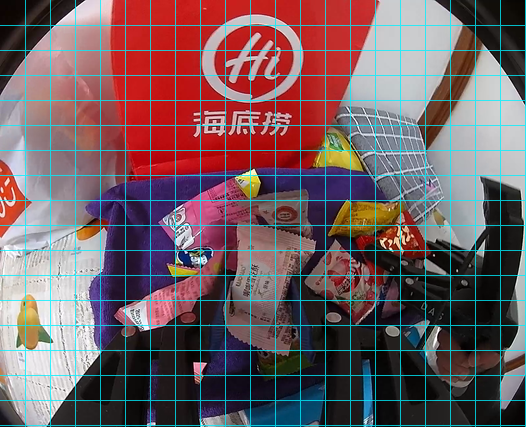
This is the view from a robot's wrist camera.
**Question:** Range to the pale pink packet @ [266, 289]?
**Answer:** The range from the camera to the pale pink packet @ [266, 289] is 4.2 inches.

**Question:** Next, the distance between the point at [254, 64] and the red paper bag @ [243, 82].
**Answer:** The 3D distance between the point at [254, 64] and the red paper bag @ [243, 82] comes to 0.7 inches.

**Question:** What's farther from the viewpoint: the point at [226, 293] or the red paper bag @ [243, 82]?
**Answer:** Measured from the camera, the farther of the point at [226, 293] and the red paper bag @ [243, 82] is the red paper bag @ [243, 82].

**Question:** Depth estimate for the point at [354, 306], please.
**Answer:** The camera's distance to the point at [354, 306] comes out to 6.4 inches.

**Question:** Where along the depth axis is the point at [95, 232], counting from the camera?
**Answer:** As far as I can tell, the point at [95, 232] is 6.6 inches from the camera.

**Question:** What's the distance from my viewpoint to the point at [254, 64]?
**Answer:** The camera is separated from the point at [254, 64] by 4.8 inches.

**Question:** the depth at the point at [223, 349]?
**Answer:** The point at [223, 349] is at a depth of 5.4 inches.

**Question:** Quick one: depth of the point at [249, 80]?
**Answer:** Seen from the camera, the point at [249, 80] lies at a depth of 5.3 inches.

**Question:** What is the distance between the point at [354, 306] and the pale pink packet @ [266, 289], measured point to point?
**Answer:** The Euclidean distance from the point at [354, 306] to the pale pink packet @ [266, 289] measures 4.3 inches.

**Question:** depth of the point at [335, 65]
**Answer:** In camera coordinates, the point at [335, 65] has a depth of 5.4 inches.

